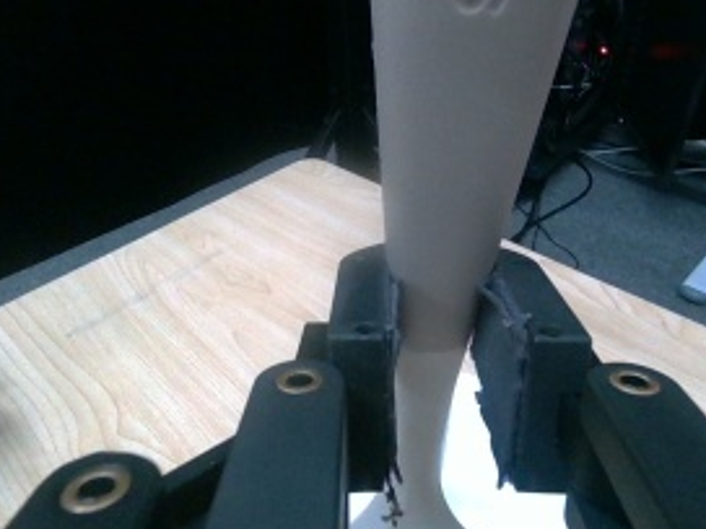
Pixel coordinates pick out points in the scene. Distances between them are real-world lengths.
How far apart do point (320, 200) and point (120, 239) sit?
3.430 ft

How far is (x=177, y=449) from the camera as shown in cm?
37.0

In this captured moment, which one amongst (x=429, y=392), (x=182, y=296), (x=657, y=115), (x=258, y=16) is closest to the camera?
(x=429, y=392)

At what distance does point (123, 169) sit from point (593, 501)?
1.484m

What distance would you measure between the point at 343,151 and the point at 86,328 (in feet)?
4.073

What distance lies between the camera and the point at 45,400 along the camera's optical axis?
0.409 m

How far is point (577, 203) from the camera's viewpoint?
1.692 meters

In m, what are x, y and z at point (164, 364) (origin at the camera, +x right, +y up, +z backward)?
(-0.142, -0.076, -0.432)

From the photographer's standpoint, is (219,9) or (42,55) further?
(219,9)

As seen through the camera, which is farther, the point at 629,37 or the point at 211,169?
the point at 629,37

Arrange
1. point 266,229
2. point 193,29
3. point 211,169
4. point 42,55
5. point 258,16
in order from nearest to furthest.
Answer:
point 266,229, point 42,55, point 193,29, point 258,16, point 211,169

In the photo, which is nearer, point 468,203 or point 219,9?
point 468,203

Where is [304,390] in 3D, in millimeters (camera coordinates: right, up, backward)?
(-6, -15, -69)

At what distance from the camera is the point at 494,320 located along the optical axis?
0.283 feet

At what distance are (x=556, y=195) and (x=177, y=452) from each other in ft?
5.242

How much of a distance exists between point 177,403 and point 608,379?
376 mm

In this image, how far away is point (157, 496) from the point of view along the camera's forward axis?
0.058 meters

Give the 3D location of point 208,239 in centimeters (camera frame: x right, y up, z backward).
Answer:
(-14.1, 2.4, -56.1)

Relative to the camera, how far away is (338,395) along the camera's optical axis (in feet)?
0.223

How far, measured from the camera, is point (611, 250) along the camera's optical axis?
1.494 meters

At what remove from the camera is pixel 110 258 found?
546 millimetres

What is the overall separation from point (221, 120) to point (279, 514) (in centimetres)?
157.5

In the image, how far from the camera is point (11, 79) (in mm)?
1159
